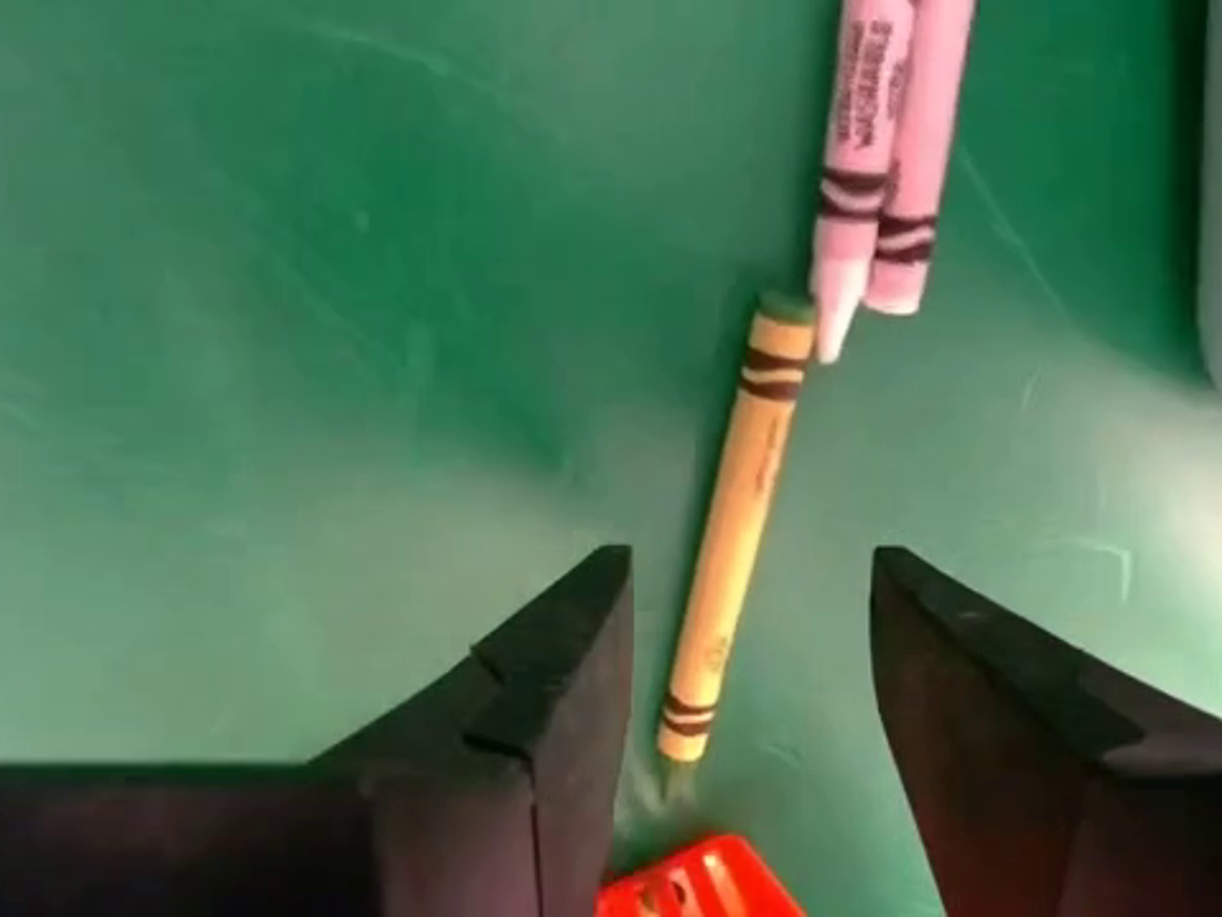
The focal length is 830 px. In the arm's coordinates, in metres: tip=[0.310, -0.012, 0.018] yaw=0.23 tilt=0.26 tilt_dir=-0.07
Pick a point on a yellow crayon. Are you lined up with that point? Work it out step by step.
Yellow crayon: at (734, 520)
Spot straight below the gripper: (724, 525)
Gap right in the picture ≈ 0.002 m
Gap up in the picture ≈ 0.001 m
Picture right, in the arm's axes = (cos(yaw), sin(yaw)) = (cos(0.23), sin(0.23)) = (0.974, 0.228)
Picture up, in the arm's axes = (-sin(yaw), cos(yaw)) = (-0.228, 0.974)
Move = gap right × picture right + gap up × picture up = 0.002 × (0.974, 0.228) + 0.001 × (-0.228, 0.974) = (0.002, 0.001) m
Target = tip + move = (0.310, -0.012) + (0.002, 0.001) = (0.312, -0.011) m
Distance to move = √(0.002² + 0.001²) = 0.002 m
Lined up (within 0.02 m)? 0.002 < 0.02, so yes
